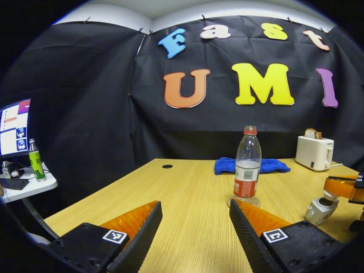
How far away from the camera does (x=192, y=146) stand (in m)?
0.75

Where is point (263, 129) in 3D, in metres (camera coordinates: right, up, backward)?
(0.405, 0.047, -0.610)

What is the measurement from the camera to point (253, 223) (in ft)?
0.26

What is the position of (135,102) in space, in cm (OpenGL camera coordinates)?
(-30.9, 25.7, -85.3)

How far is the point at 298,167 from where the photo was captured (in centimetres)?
42.8

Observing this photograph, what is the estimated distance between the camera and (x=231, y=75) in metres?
0.65

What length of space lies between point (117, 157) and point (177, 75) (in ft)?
2.18

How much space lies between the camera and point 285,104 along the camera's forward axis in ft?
1.87

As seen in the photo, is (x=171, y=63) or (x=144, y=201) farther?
(x=171, y=63)

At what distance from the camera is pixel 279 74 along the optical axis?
1.826 feet

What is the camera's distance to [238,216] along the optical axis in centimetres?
9.8

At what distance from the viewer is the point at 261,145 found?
0.62m

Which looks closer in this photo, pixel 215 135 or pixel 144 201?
pixel 144 201

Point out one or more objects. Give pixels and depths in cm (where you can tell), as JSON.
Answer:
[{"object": "round cork coaster", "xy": [256, 203]}, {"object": "red label", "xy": [245, 188], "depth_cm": 25.7}, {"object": "small white ceramic teapot", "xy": [320, 207]}]

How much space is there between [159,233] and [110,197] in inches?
8.68

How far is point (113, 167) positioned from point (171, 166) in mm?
404

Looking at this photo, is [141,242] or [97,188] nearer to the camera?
[141,242]

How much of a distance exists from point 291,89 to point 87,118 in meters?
1.16
